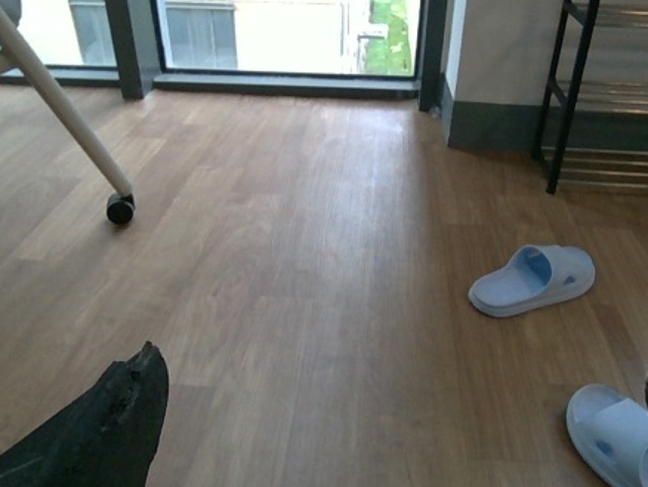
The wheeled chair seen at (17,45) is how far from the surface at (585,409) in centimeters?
91.3
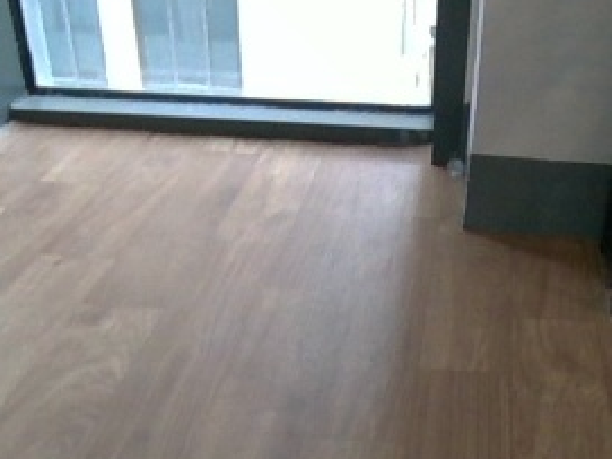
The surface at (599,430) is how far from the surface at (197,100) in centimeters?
112.9
